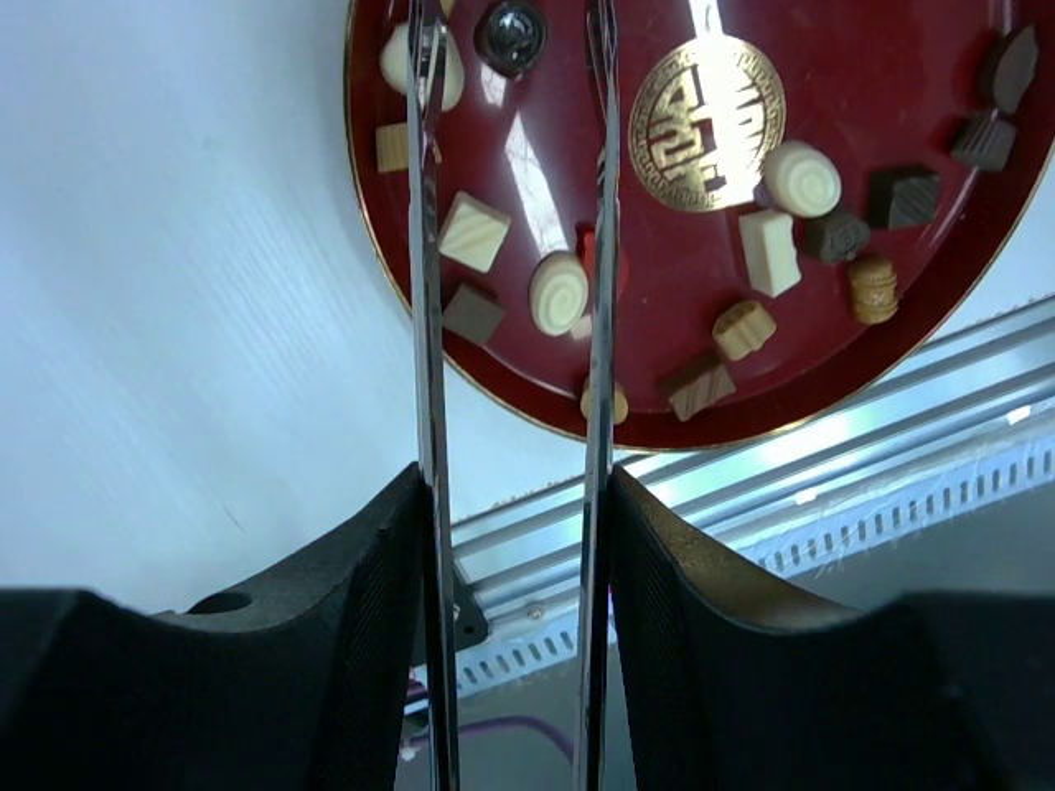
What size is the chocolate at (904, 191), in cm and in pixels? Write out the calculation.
True size ≈ 2.6 cm
Edges: (904, 167), (904, 226)
Apparent size = 226 − 167 = 59 px
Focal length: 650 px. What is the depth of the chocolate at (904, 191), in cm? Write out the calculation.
Distance = focal length × true size / apparent size = 650 × 2.6 / 59 = 28.6 cm
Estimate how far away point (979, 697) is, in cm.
3.2
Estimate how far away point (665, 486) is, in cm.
37.0
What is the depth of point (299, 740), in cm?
6.2
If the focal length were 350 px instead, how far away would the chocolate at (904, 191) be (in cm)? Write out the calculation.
Distance = focal length × true size / apparent size = 350 × 2.6 / 59 = 15.4 cm
